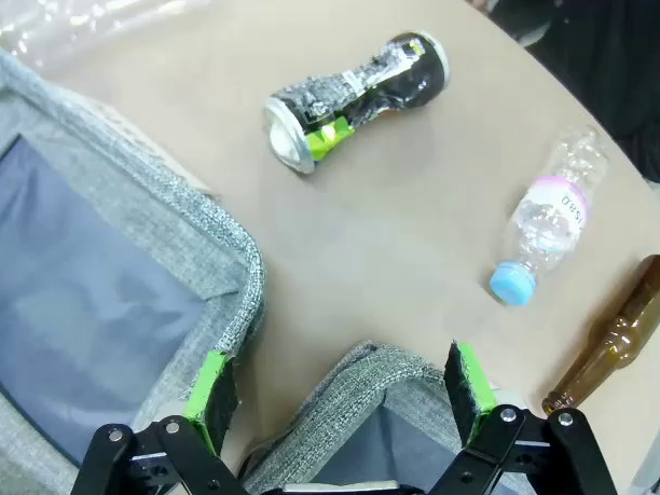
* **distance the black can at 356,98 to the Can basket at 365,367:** 16.4 cm
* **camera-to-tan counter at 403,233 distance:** 27.7 cm
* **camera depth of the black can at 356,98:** 23.9 cm
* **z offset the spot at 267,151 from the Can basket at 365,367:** 8.5 cm
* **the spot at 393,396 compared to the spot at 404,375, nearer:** the spot at 404,375
